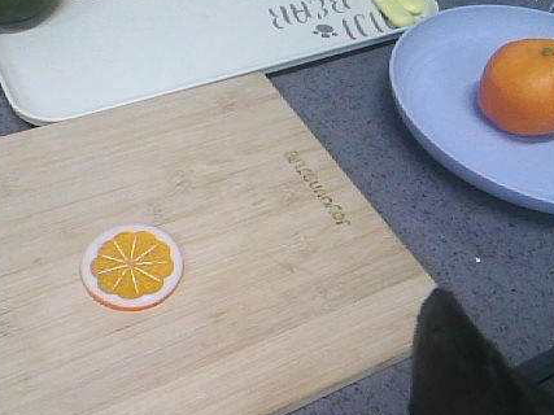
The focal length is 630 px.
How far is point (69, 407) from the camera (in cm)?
31.1
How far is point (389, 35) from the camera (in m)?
0.54
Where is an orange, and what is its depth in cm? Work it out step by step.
Pixel: (537, 79)
Opposite edges: (532, 134), (539, 40)
Size in the image = √((539 - 532)² + (134 - 40)²) = 94 px
True size ≈ 6.5 cm
Depth = focal length · true size / size in the image = 630 · 6.5 / 94 = 43.6 cm
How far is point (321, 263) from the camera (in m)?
0.38
